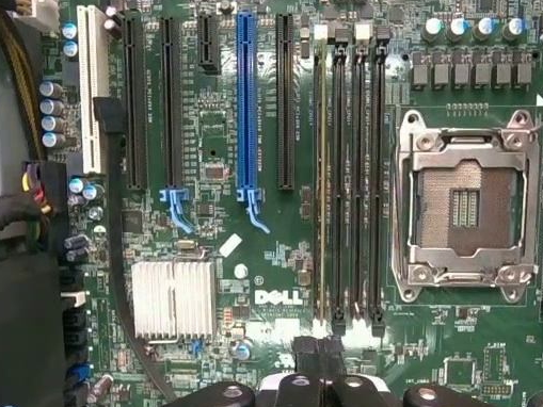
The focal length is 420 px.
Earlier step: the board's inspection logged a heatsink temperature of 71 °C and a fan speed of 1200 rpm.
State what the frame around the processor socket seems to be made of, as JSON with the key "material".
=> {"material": "metal"}
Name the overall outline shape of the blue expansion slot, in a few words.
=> Long, thin rectangle
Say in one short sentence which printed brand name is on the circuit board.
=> The name DELL is printed on the circuit board.
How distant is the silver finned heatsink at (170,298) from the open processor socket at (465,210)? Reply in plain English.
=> I'd say 0.169 m.
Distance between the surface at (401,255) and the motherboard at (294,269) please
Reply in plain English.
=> Just about 0.059 m.
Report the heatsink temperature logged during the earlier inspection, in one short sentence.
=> The logged heatsink temperature was 71 °C.
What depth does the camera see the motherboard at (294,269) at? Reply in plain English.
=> 0.234 m.
